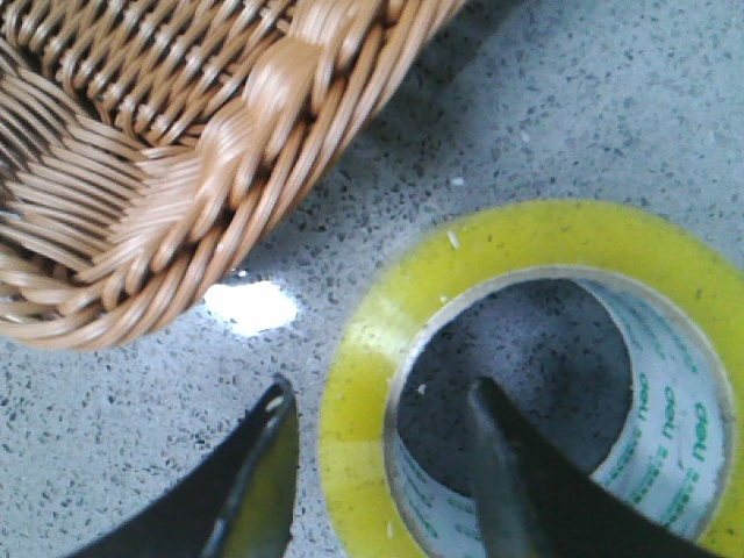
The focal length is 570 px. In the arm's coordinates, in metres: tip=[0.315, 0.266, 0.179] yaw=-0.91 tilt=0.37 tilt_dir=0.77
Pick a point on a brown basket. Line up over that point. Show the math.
Brown basket: at (169, 127)
Spot straight below the gripper: (381, 407)
Offset right in the picture ≈ -0.058 m
Offset up in the picture ≈ 0.073 m
Picture right, in the arm's axes = (cos(yaw), sin(yaw)) = (cos(-0.91), sin(-0.91)) = (0.614, -0.790)
Picture up, in the arm's axes = (-sin(yaw), cos(yaw)) = (0.790, 0.614)
Move = offset right * picture right + offset up * picture up = -0.058 * (0.614, -0.790) + 0.073 * (0.790, 0.614) = (0.022, 0.091) m
Target = tip + move = (0.315, 0.266) + (0.022, 0.091) = (0.337, 0.357) m
Distance to move = sqrt(0.022^2 + 0.091^2) = 0.094 m
Lined up already (within 0.02 m)? 0.094 >= 0.02, so no
